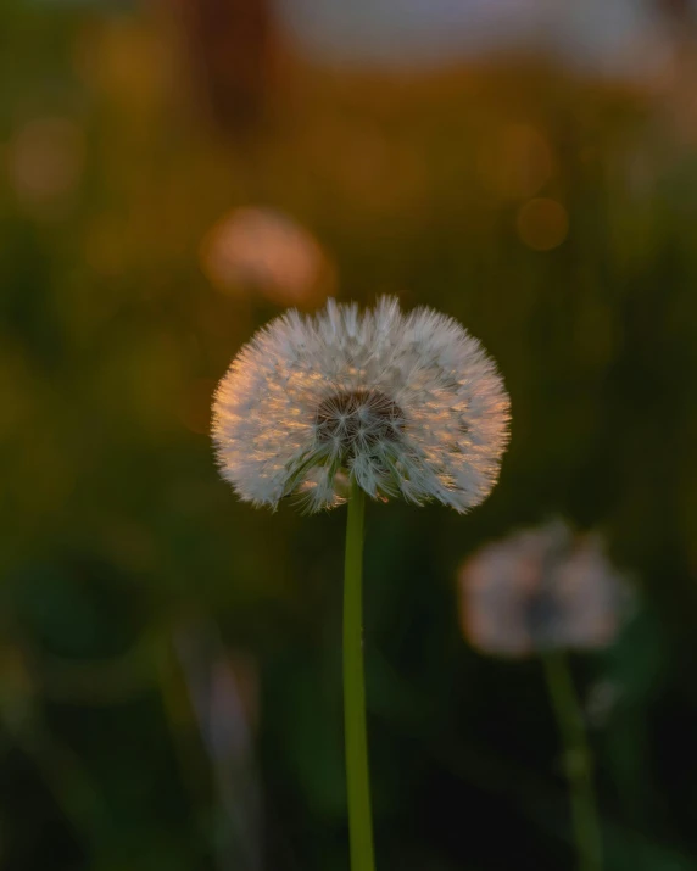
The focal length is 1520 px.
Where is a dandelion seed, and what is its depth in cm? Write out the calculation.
Position in the image: (362, 409)
Edge pixels: (213, 412), (508, 407)
Size in pixels = √((508 - 213)² + (412 - 407)²) = 295 px
Physical size ≈ 4.7 cm
Depth = focal length · physical size / size in pixels = 1520 · 4.7 / 295 = 24.2 cm
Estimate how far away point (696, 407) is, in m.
0.47
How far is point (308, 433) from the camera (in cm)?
24.5
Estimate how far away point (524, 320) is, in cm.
48.5
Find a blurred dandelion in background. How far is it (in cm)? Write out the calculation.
Position in the image: (541, 593)
Edge pixels: (459, 601), (625, 585)
Size in pixels = √((625 - 459)² + (601 - 585)²) = 167 px
Physical size ≈ 4.0 cm
Depth = focal length · physical size / size in pixels = 1520 · 4.0 / 167 = 36.4 cm
